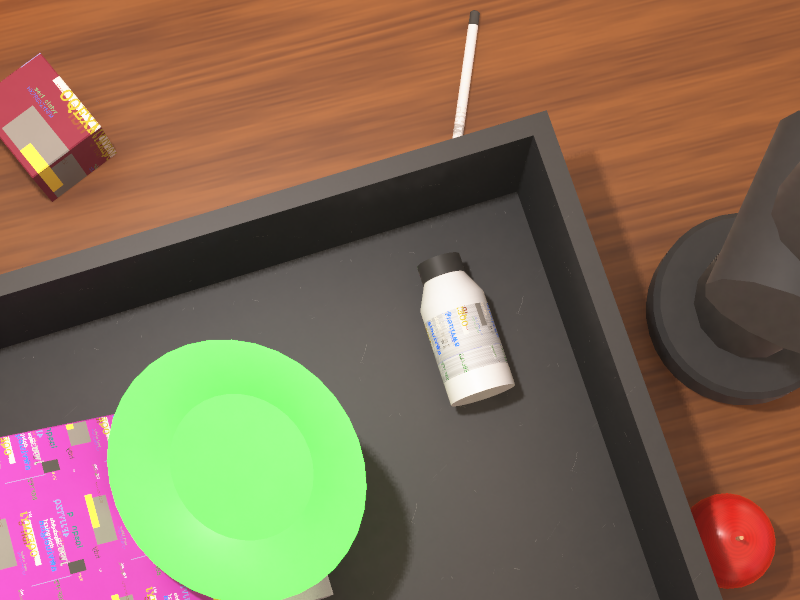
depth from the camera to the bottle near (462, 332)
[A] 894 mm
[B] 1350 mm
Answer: A
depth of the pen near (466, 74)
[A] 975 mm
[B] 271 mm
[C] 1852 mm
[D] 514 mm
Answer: A
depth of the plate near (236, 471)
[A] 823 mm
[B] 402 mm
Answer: A
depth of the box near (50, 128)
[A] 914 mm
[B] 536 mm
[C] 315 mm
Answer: A
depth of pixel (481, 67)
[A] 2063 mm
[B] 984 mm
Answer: B
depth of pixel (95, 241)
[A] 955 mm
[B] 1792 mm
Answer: A
